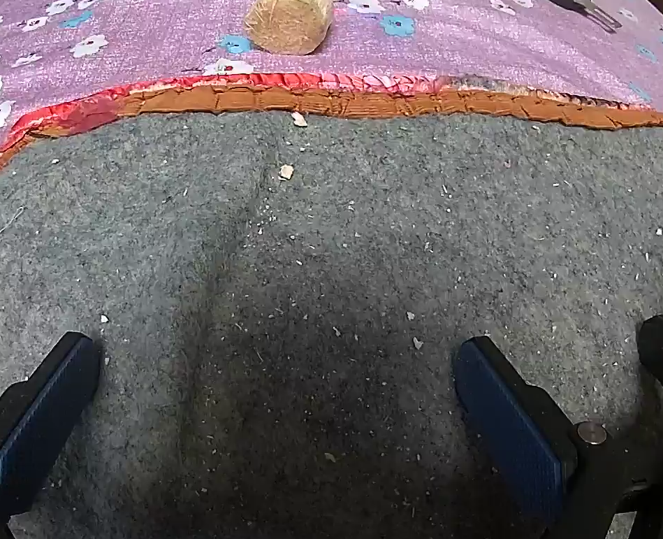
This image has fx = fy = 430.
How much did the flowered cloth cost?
The photo can't tell us what the cloth cost.
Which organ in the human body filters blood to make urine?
The kidneys filter blood to make urine.
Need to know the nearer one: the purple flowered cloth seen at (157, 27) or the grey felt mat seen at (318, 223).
grey felt mat
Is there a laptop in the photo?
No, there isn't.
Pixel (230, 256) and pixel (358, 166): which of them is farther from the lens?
pixel (358, 166)
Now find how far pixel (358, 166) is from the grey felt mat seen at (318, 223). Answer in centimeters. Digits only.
2.8
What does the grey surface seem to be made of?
It seems to be made of a fuzzy, felt-like fabric.
